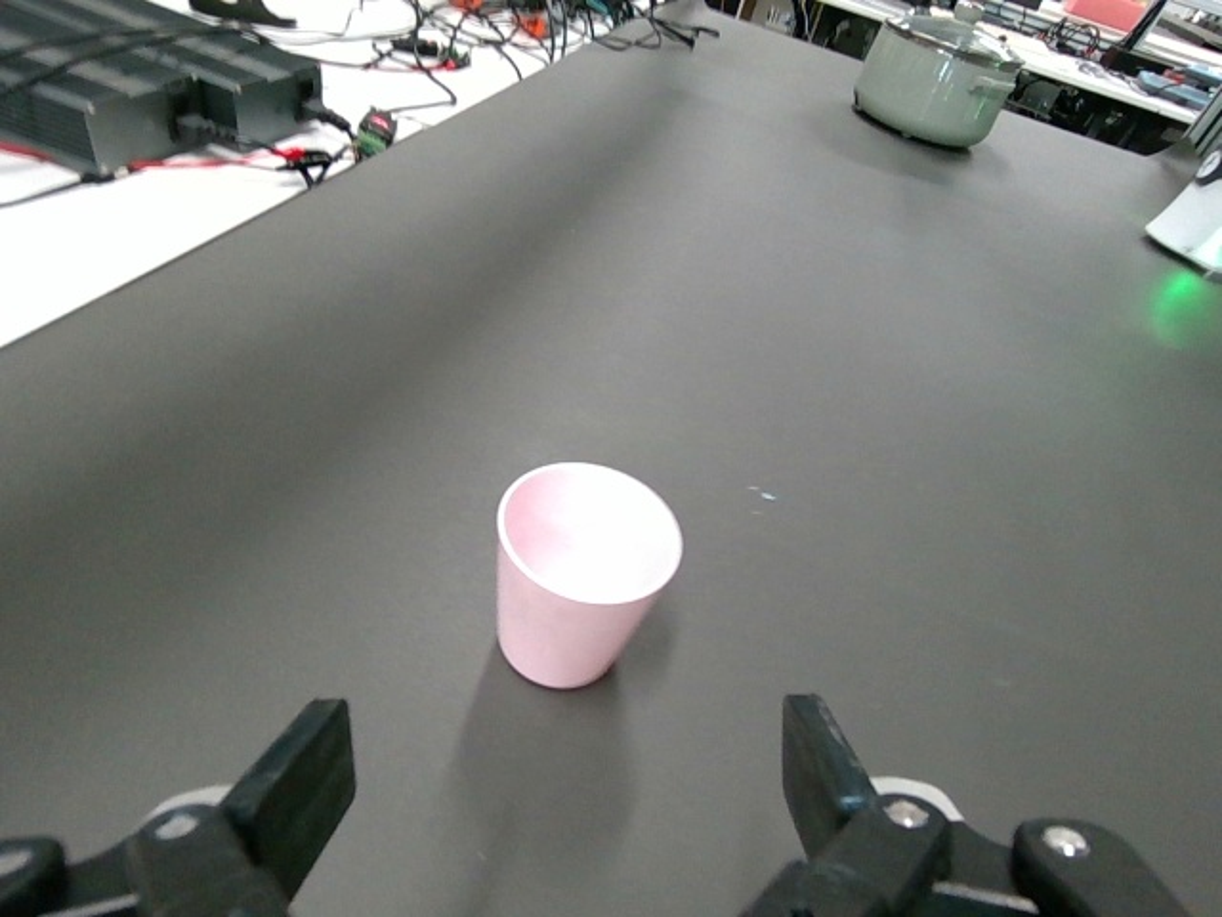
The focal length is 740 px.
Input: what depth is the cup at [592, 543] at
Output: 34.8 centimetres
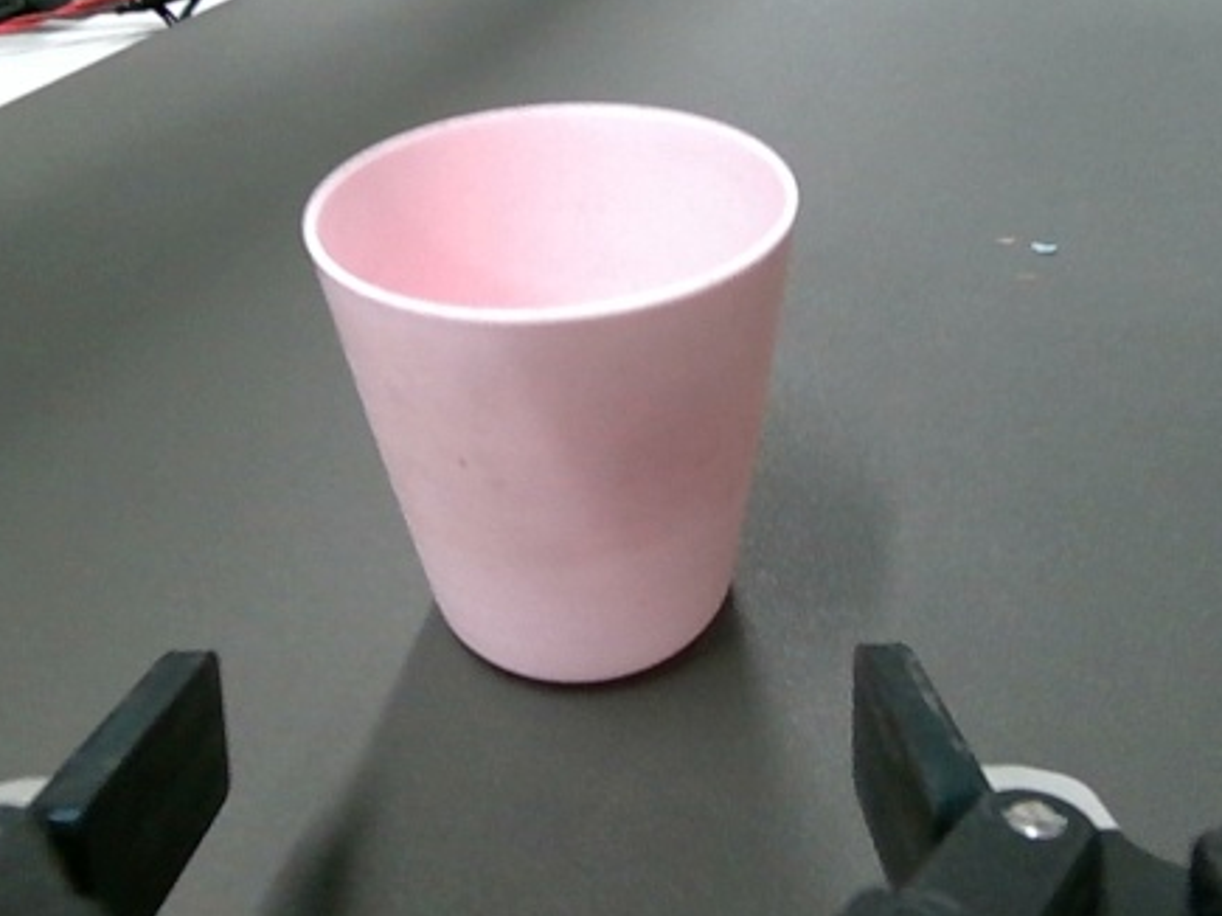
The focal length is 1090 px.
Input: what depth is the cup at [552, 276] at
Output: 21.0 centimetres
